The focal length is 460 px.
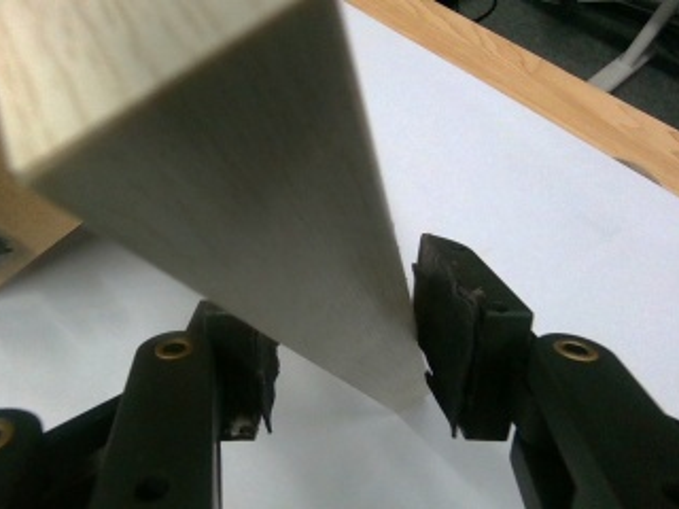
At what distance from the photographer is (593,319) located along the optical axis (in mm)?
244

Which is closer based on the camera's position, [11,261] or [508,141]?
[11,261]

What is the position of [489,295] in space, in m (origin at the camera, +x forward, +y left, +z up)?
(0.080, -0.025, -0.007)

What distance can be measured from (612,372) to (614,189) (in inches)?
10.69

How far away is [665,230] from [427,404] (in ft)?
0.615

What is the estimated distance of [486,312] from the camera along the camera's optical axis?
7.5 cm

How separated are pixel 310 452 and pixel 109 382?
0.092 meters

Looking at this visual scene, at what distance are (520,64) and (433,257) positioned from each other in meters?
0.363

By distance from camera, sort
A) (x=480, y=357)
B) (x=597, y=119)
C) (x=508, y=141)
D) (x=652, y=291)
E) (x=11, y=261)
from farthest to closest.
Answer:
(x=597, y=119) → (x=508, y=141) → (x=652, y=291) → (x=11, y=261) → (x=480, y=357)

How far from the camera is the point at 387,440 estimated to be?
0.197m

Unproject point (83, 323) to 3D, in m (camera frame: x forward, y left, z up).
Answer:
(0.205, 0.119, -0.032)

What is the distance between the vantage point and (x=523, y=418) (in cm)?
7.6

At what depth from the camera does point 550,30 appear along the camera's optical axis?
1582 mm

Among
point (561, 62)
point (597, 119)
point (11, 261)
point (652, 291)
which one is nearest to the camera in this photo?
point (11, 261)

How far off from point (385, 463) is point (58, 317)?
0.529 ft

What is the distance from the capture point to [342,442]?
194 mm

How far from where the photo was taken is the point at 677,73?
60.21 inches

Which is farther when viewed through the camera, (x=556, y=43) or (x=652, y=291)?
(x=556, y=43)

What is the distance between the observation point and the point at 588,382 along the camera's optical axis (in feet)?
0.214

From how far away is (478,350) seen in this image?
7.8 cm

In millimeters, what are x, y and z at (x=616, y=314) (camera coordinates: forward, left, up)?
(247, -141, -31)

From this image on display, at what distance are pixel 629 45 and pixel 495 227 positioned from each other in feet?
5.504

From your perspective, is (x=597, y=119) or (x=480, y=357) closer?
(x=480, y=357)
